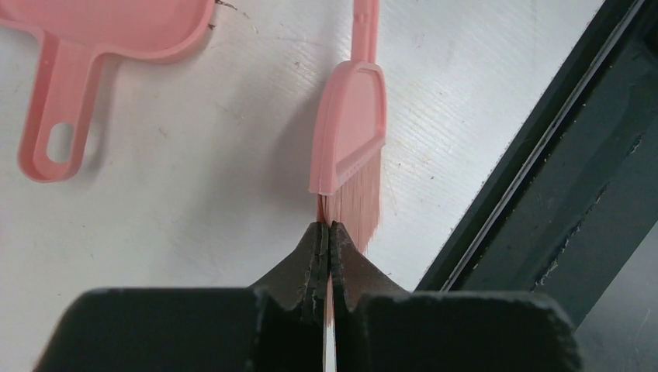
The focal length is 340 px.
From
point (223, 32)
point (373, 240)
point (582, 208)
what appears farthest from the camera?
point (582, 208)

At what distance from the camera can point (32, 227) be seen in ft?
0.75

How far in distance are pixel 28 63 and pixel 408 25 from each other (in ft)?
0.83

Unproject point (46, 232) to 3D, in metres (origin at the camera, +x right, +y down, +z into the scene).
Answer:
(-0.200, 0.029, 0.231)

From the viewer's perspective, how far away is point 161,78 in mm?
224

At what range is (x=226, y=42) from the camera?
225 mm

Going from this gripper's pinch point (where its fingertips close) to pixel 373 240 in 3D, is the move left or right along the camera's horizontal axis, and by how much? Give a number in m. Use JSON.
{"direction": "right", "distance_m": 0.033}

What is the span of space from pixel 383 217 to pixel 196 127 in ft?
0.50

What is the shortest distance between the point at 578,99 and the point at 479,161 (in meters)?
0.10

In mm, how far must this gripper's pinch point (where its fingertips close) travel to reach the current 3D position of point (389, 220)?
125

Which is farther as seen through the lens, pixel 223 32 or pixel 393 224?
pixel 393 224

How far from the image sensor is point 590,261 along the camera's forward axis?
301 mm

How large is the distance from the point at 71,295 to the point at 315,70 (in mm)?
240

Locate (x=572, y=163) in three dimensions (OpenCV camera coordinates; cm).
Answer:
(20.1, -2.2, 28.1)

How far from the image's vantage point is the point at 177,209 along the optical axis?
24.1 cm

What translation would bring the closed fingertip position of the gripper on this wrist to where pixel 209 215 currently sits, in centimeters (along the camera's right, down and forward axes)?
(-8.9, 0.0, 9.6)

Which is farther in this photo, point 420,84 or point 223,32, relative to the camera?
point 420,84

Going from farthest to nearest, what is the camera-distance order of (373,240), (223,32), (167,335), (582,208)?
(582,208) → (373,240) → (223,32) → (167,335)

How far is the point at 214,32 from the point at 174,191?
0.11m

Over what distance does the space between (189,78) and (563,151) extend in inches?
11.70

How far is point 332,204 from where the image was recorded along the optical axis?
138mm

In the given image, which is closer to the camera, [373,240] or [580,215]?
[373,240]

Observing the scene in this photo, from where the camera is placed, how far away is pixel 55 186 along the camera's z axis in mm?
227

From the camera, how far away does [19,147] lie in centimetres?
17.9

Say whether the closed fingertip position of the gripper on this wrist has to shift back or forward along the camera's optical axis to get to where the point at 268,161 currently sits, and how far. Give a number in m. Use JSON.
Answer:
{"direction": "forward", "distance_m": 0.095}

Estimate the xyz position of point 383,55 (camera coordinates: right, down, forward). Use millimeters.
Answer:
(36, -97, 241)

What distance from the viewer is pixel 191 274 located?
25.2cm
